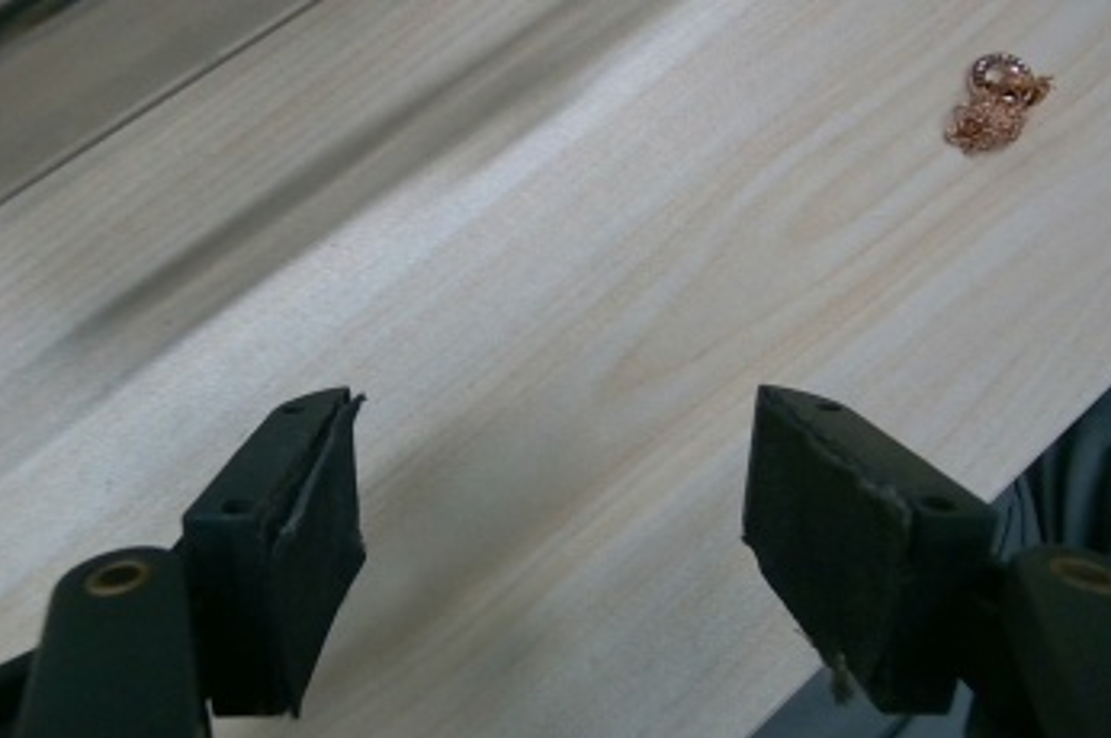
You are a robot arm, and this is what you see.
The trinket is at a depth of 15 centimetres.
